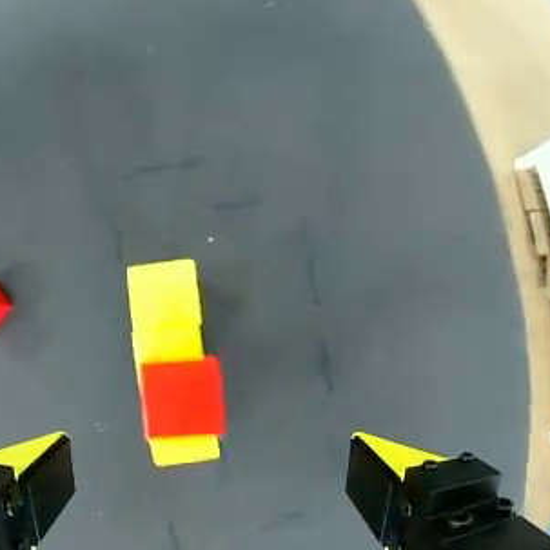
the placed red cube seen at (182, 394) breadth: 3 centimetres
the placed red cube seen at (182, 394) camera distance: 16 centimetres
